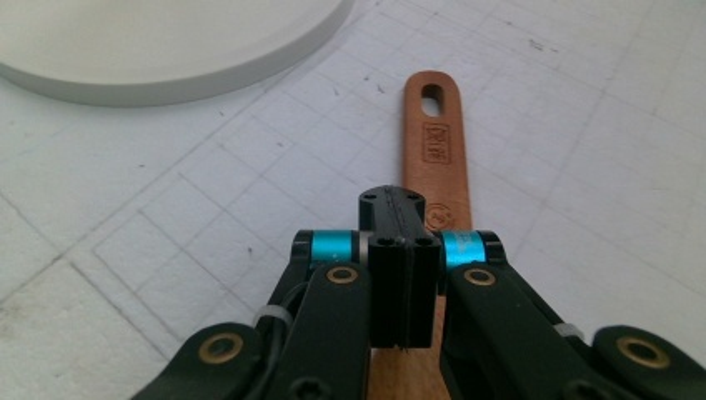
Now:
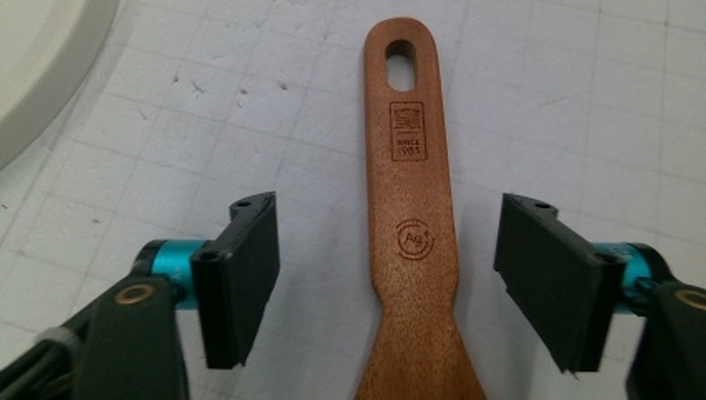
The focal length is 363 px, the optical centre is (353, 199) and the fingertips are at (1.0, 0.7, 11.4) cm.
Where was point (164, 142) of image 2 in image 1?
[345, 113]
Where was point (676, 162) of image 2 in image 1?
out of view
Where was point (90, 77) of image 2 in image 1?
[308, 59]
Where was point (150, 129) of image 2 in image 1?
[339, 102]
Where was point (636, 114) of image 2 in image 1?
out of view
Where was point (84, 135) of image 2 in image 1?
[291, 91]
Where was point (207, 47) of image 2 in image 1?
[395, 67]
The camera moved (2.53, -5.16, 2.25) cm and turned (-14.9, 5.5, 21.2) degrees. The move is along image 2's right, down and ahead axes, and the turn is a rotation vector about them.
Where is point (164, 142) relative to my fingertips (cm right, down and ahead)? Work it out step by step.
Match in image 1: (345, 113)
Lens distortion: small
With the camera's turn undone = (345, 113) rotated by (14.9, -5.5, -21.2) degrees = (255, 22)
Disparity in y = 22 - 142 = -120 px
Pixels from centre = 22 - 199 = -177 px
Depth = (focal length · move down - pixels from centre · move ahead) / disparity = (363 · (-5.16) - (-177) · 2.25) / (-120) = (-1873.08 - (-398.25)) / (-120) = -1474.83 / (-120) = 12.3 cm
Right of the camera = (x - centre x) · depth / focal length = (164 - 353) · 12.3 / 363 = -6.4 cm
Down from the camera = (y - centre y) · depth / focal length = (142 - 199) · 12.3 / 363 = -1.9 cm
Offset = (right, down, depth) - fingertips = (-6.4, -1.9, 12.3) - (1.0, 0.7, 11.4) = (-7.4, -2.6, 0.9) cm
Would the fingertips close on that exact spot? no
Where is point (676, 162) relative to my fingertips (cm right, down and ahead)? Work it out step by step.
Match in image 1: out of view, so can't triangulate
Depth by eye ≈ 11.9 cm
Right of the camera = (x - centre x) · depth / focal length = (676 - 353) · 11.9 / 363 = 10.6 cm
Down from the camera = (y - centre y) · depth / focal length = (162 - 199) · 11.9 / 363 = -1.2 cm
Offset = (right, down, depth) - fingertips = (10.6, -1.2, 11.9) - (1.0, 0.7, 11.4) = (9.6, -1.9, 0.5) cm
Would the fingertips close on that exact spot? no
